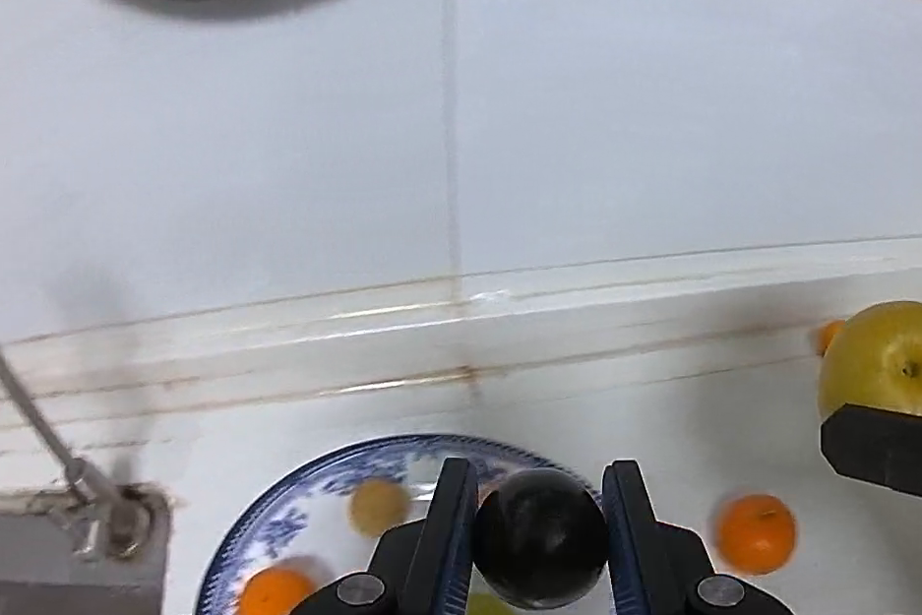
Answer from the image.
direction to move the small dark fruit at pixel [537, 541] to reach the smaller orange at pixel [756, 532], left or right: right
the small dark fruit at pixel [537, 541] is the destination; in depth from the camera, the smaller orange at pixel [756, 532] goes closer
